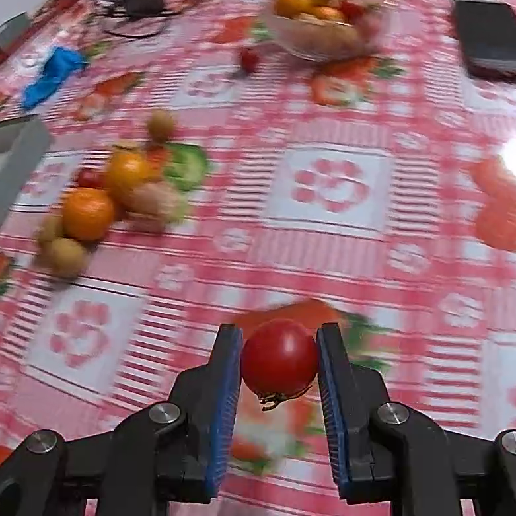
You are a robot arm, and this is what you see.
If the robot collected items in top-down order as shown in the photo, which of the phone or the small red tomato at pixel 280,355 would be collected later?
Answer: The small red tomato.
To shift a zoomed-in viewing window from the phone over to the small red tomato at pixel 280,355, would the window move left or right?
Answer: Left.
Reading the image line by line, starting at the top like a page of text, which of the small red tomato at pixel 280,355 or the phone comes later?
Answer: The small red tomato.
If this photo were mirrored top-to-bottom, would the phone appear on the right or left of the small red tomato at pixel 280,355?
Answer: Right.
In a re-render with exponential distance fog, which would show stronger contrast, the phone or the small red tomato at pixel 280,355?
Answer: The small red tomato.
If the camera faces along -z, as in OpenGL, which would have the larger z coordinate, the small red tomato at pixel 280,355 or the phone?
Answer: The small red tomato.
